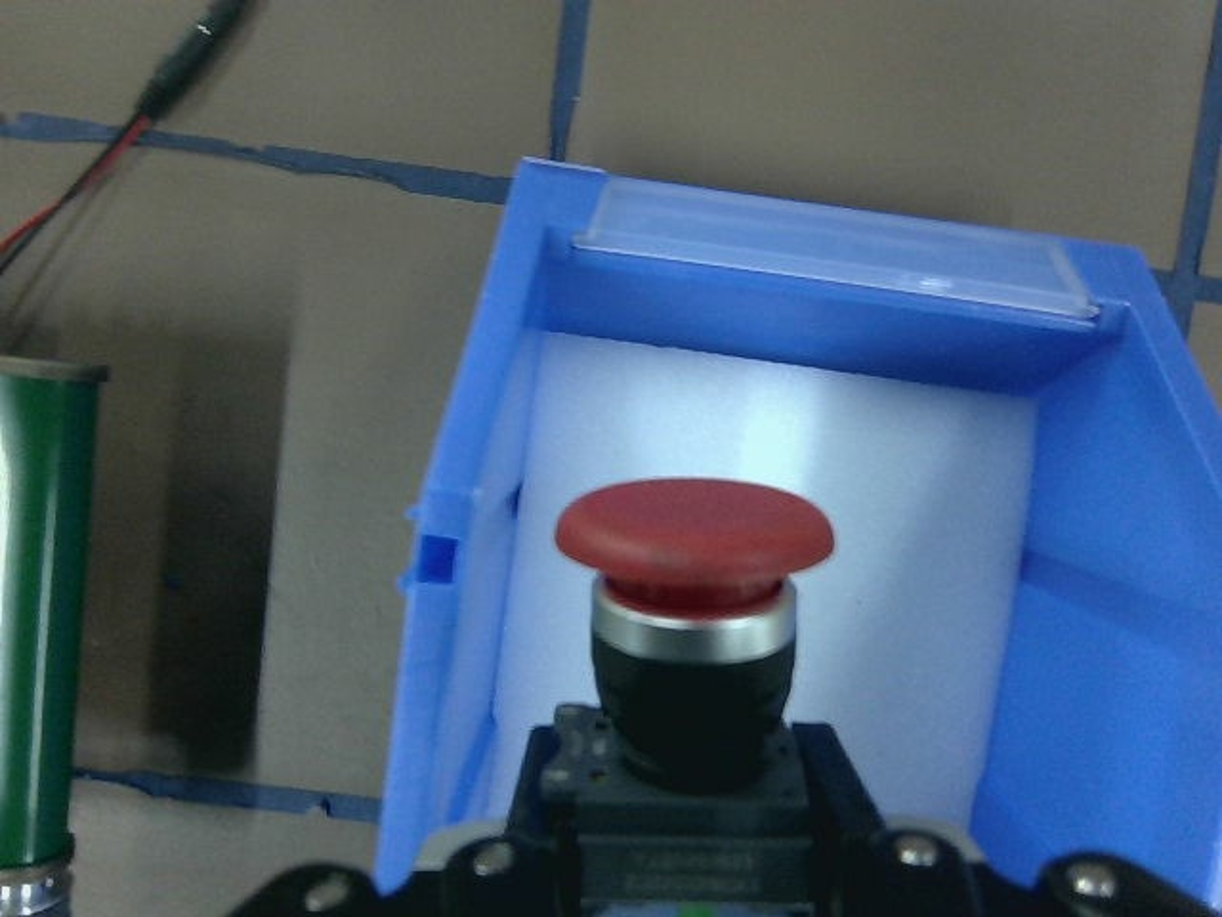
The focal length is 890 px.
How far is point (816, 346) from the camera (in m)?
0.29
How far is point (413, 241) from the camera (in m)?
0.33
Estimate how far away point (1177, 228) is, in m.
0.33
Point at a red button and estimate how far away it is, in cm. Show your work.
Pixel: (676, 543)
Edge pixels: (558, 544), (833, 544)
Span in pixels = 833 - 558 = 275 px
Actual span ≈ 4.5 cm
Depth = focal length × actual span / span in pixels = 890 × 4.5 / 275 = 14.6 cm
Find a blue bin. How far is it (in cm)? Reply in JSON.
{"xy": [1100, 730], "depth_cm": 25.5}
